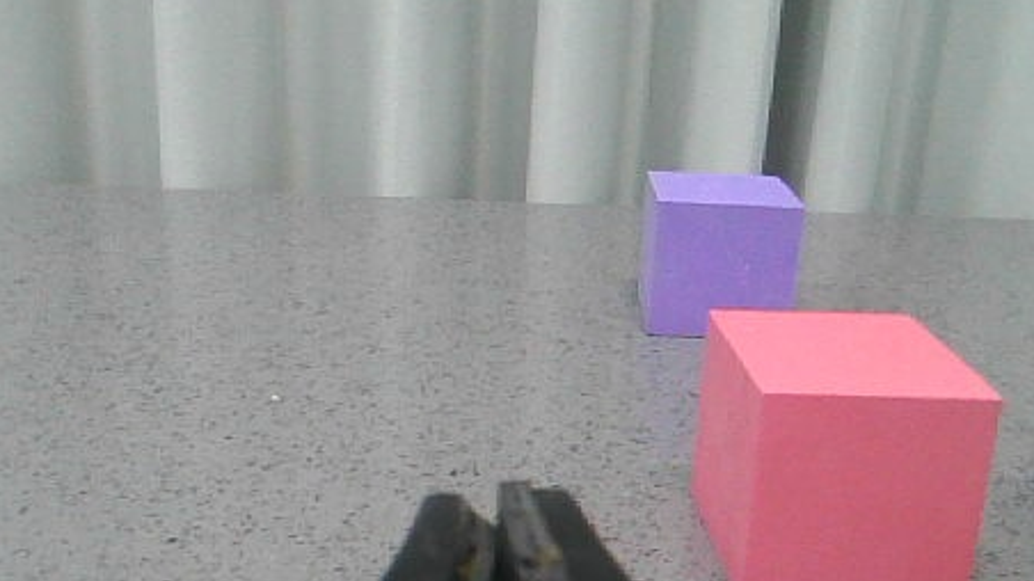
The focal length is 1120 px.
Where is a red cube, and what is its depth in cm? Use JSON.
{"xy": [845, 460], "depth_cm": 27.7}
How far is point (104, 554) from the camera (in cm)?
30.3
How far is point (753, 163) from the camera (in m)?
0.694
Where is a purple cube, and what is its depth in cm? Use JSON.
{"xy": [719, 255], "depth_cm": 46.8}
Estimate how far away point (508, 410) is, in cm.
39.9
